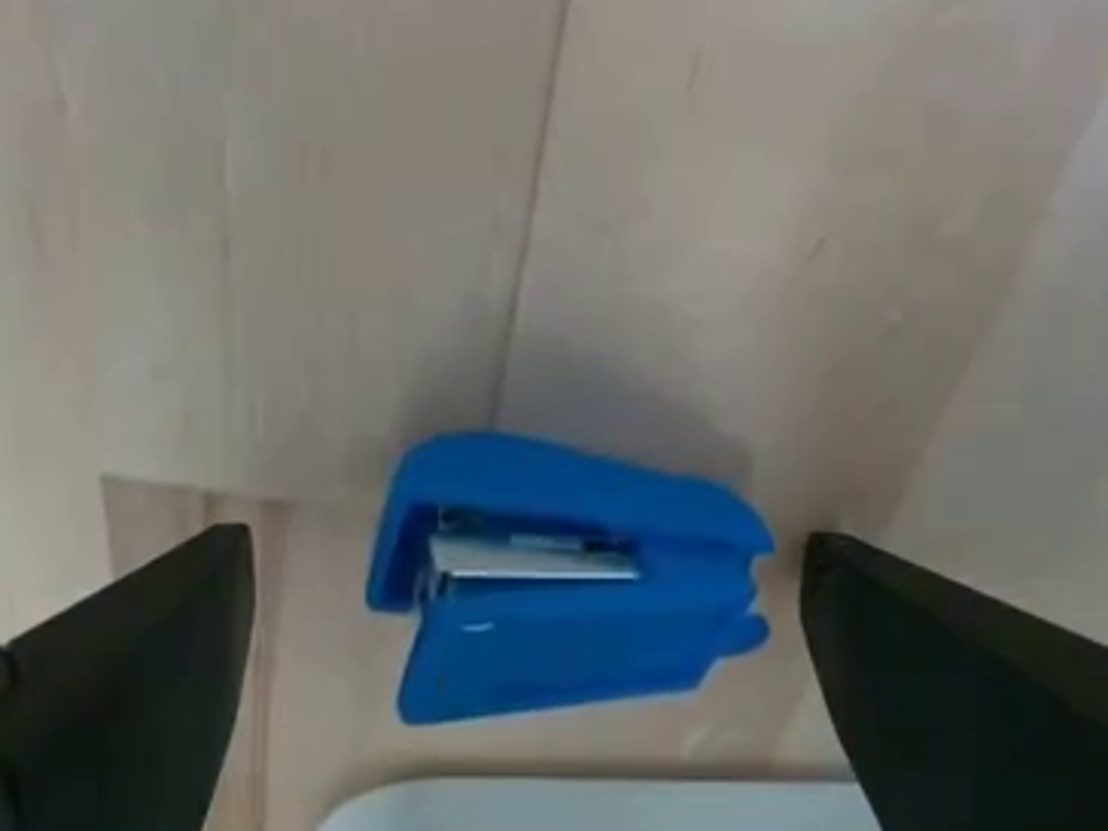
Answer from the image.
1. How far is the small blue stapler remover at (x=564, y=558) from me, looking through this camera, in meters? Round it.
0.09 m
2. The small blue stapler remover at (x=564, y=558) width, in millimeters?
25 mm
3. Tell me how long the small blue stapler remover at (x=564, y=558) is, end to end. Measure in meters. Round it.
0.04 m
